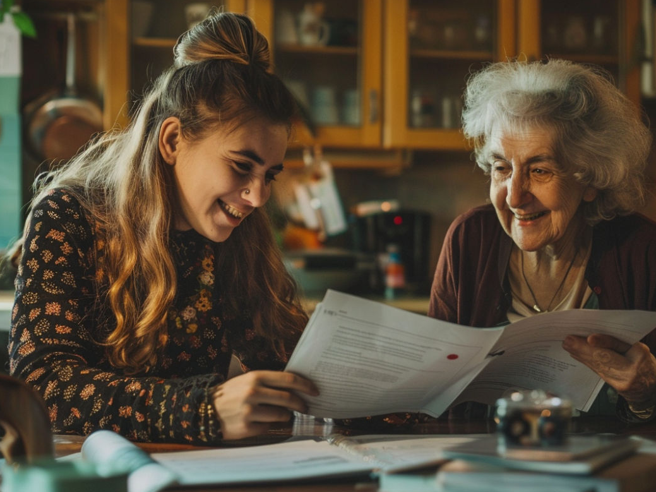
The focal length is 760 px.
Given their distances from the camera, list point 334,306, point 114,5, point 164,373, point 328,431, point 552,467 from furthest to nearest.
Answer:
point 114,5, point 164,373, point 328,431, point 334,306, point 552,467

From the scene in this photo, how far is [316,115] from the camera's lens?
296cm

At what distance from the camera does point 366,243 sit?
3.08m

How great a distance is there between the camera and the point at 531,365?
3.63 feet

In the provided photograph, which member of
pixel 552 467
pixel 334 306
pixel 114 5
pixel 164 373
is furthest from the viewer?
pixel 114 5

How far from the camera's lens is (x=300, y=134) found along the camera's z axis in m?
2.92

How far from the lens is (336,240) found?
3.19m

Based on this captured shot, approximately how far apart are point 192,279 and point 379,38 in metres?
1.90

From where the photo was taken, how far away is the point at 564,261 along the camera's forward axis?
1.47 m

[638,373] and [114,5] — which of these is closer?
[638,373]

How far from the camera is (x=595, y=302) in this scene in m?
1.40

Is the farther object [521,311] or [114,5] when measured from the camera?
[114,5]

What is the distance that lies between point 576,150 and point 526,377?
19.3 inches

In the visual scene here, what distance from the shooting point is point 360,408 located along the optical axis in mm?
1000

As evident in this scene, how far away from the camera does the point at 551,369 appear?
113 cm

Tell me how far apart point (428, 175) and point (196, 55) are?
2.08 m

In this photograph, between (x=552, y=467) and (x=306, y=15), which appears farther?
(x=306, y=15)

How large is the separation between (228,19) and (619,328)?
84 centimetres

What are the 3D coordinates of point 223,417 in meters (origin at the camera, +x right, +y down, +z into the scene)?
(-0.12, 0.20, 0.91)

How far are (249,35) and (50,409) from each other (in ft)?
2.36

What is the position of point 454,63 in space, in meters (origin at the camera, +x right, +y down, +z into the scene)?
(0.52, -0.75, 3.10)

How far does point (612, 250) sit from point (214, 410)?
0.85 metres

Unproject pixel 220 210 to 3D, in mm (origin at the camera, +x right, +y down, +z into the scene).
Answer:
(-185, -62, 1315)
